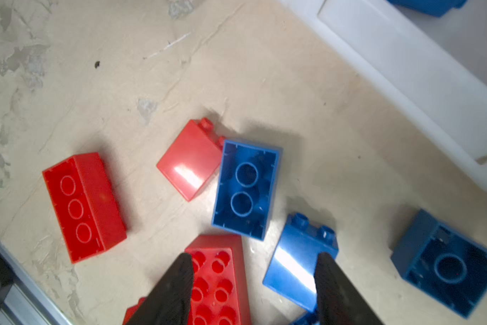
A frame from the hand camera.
Suppose something hits the blue brick at (x=249, y=166) on the side next to the blue lego at (x=448, y=265). Does the blue brick at (x=249, y=166) move right or left in the image?
Answer:
left
Imagine wiping the image blank with a sideways stroke beginning at the right border. Does the blue lego at (x=448, y=265) vanish ahead of the centre point?
Answer:
yes
If y increases upward from the bottom of the image, is the y of the blue brick at (x=249, y=166) minus the y of the blue lego at (x=448, y=265) negative or positive?
Answer:
positive
